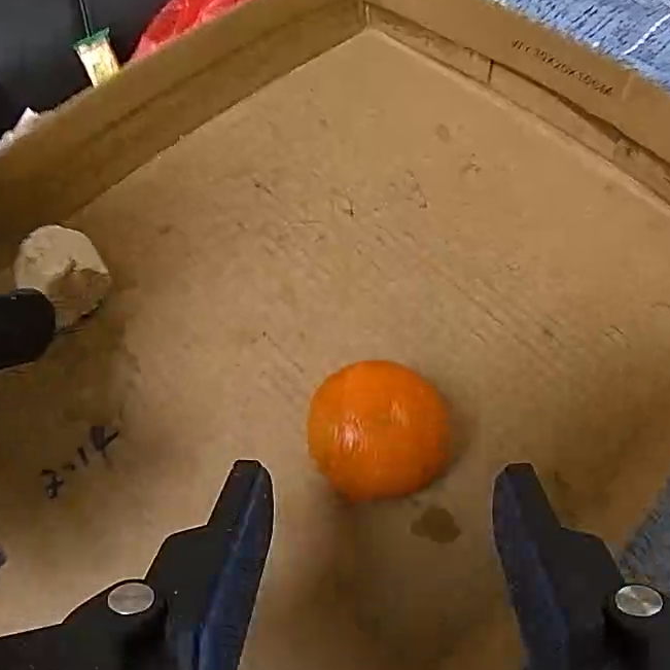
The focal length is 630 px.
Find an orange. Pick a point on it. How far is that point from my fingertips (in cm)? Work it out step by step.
Where the fingertips would meet: at (383, 486), depth ≈ 12.9 cm
Orange: at (379, 427), depth ≈ 13.9 cm
Forward = object depth − fingertip depth = 13.9 − 12.9 = 1.0 cm
Right of the fingertips ≈ -0.1 cm
Down from the fingertips ≈ -1.1 cm
Straight-line distance = √(forward² + right² + down²) = √(1.0² + (-0.1)² + (-1.1)²) = 1.5 cm
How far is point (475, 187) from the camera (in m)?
0.21
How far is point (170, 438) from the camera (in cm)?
16.4
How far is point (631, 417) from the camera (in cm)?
16.4
